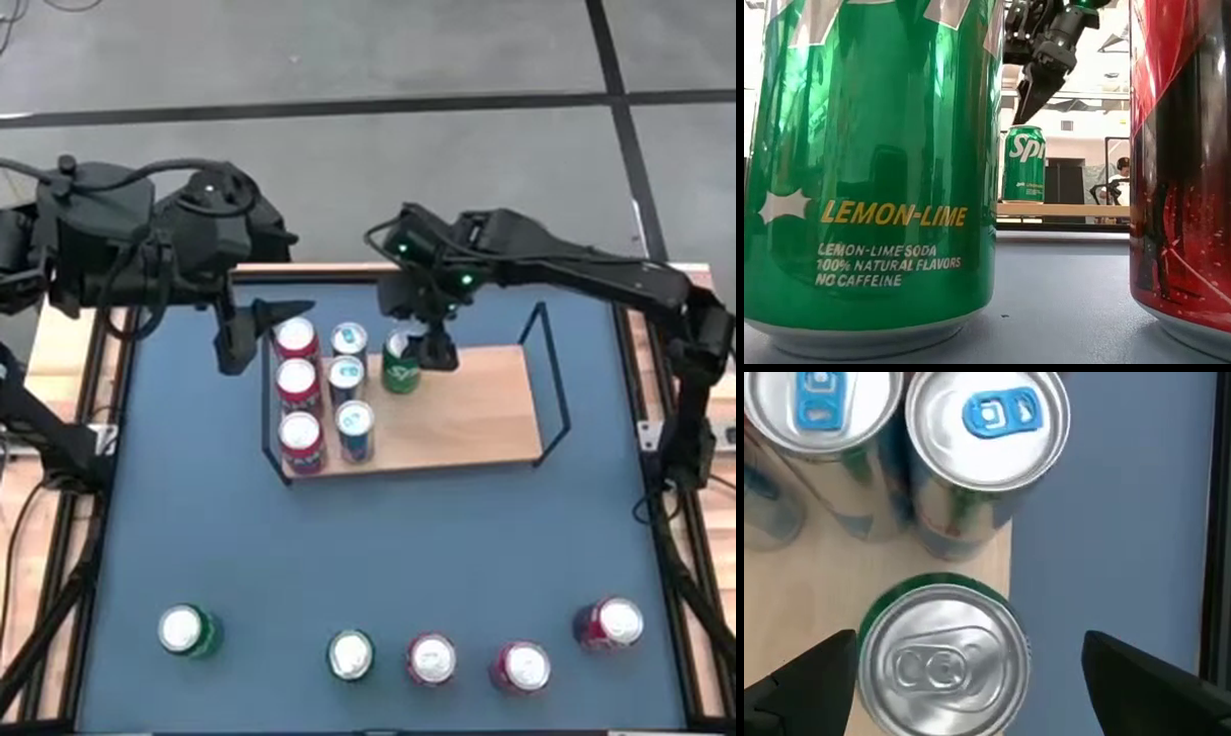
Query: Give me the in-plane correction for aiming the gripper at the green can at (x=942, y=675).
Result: 0.9 cm left / 1.5 cm down
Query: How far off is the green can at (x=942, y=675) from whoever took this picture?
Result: 12.3 cm
